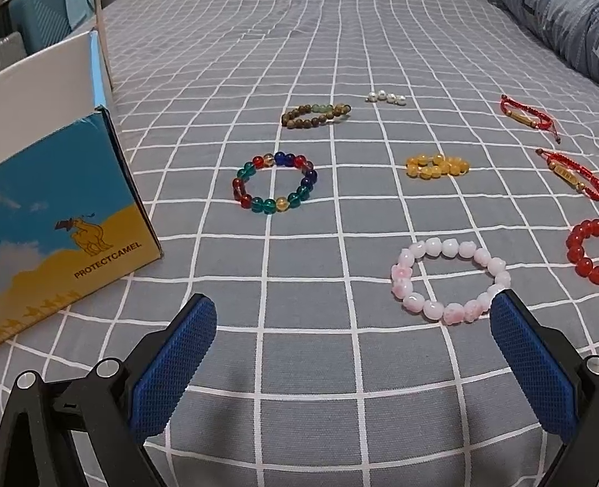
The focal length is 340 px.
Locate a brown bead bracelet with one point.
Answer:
[315,114]

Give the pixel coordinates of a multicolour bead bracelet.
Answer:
(275, 185)

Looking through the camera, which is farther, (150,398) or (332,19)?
(332,19)

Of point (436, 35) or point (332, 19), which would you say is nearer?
point (436, 35)

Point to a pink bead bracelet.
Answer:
(451, 280)

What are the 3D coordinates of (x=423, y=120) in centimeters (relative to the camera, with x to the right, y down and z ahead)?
(13.0, -13.0, 32.6)

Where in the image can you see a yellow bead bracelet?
(438, 165)

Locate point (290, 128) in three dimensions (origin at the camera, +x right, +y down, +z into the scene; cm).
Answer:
(-1.0, -11.0, 31.7)

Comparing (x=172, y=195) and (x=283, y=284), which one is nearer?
(x=283, y=284)

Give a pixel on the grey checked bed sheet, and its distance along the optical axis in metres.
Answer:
(354, 394), 0.154 metres

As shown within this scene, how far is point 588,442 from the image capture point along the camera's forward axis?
3.8 cm

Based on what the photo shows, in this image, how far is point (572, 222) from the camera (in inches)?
8.73

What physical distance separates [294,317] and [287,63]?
1.373ft

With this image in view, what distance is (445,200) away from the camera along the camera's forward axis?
24.5 centimetres

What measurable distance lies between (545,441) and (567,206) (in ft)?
0.70

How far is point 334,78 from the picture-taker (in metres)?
0.41

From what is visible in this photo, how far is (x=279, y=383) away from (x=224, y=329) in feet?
0.14

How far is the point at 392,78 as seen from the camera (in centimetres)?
41.3

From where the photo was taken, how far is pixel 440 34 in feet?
2.02

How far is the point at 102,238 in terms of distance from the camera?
7.42 inches

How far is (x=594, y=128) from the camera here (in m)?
0.31

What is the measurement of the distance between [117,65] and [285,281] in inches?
24.66
